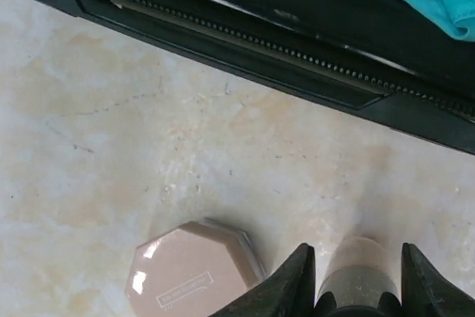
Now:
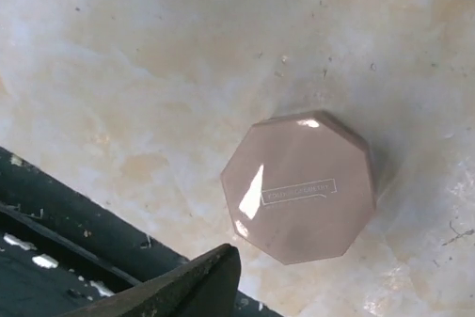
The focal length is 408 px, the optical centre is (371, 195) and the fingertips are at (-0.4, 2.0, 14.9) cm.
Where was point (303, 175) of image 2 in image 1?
[181, 276]
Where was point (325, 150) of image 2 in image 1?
[193, 252]
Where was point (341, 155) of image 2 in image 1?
[208, 252]
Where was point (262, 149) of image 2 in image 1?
[145, 264]
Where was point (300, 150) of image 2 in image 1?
[172, 258]
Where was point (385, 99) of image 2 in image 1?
[249, 194]
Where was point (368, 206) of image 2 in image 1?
[240, 286]
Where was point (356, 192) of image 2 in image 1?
[229, 278]
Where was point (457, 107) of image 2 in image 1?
[307, 183]
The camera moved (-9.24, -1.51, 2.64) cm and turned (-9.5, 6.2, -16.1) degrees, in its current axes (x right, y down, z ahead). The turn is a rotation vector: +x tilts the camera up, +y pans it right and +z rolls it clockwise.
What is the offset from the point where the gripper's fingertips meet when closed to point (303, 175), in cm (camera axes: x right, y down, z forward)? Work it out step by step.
In image 1: (181, 276)
Lens distortion: small
Without the rotation = (181, 276) rotated by (9.5, -6.2, 16.1) degrees = (120, 146)
Shift in x = 120 - 303 = -183 px
Pixels from centre = 120 - 371 = -251 px
Depth = (focal length · move right - pixels from centre · move ahead) / shift = (408 · (-9.24) - (-251) · 2.64) / (-183) = (-3769.92 - (-662.64)) / (-183) = -3107.28 / (-183) = 17.0 cm
Right of the camera = (x - centre x) · depth / focal length = (303 - 371) · 17.0 / 408 = -2.8 cm
Down from the camera = (y - centre y) · depth / focal length = (175 - 195) · 17.0 / 408 = -0.8 cm
Offset = (right, down, depth) - fingertips = (-2.8, -0.8, 17.0) - (-0.4, 2.0, 14.9) = (-2.4, -2.8, 2.1) cm
Between the fingers? no
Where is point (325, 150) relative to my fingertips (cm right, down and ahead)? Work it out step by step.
In image 1: (193, 252)
Lens distortion: small
Without the rotation = (193, 252) rotated by (9.5, -6.2, 16.1) degrees = (138, 125)
Shift in x = 138 - 325 = -187 px
Pixels from centre = 138 - 371 = -233 px
Depth = (focal length · move right - pixels from centre · move ahead) / shift = (408 · (-9.24) - (-233) · 2.64) / (-187) = (-3769.92 - (-615.12)) / (-187) = -3154.8 / (-187) = 16.9 cm
Right of the camera = (x - centre x) · depth / focal length = (325 - 371) · 16.9 / 408 = -1.9 cm
Down from the camera = (y - centre y) · depth / focal length = (150 - 195) · 16.9 / 408 = -1.9 cm
Offset = (right, down, depth) - fingertips = (-1.9, -1.9, 16.9) - (-0.4, 2.0, 14.9) = (-1.5, -3.9, 2.0) cm
Between the fingers? no
